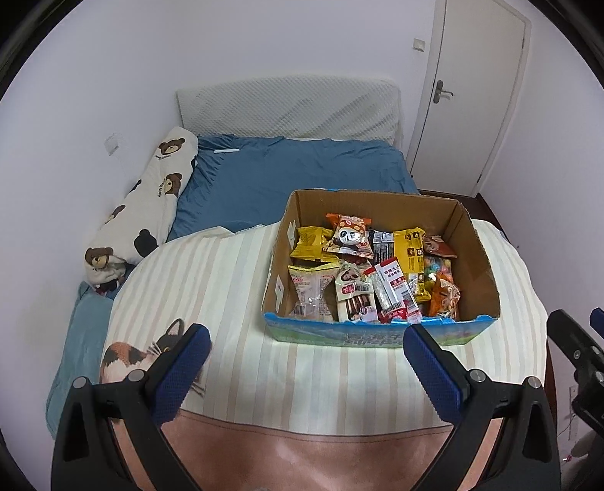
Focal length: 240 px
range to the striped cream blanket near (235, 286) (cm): 40.3
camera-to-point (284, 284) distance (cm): 38.3
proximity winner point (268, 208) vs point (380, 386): point (380, 386)
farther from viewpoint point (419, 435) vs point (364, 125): point (364, 125)
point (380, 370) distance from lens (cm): 31.2
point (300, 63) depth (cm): 124.1
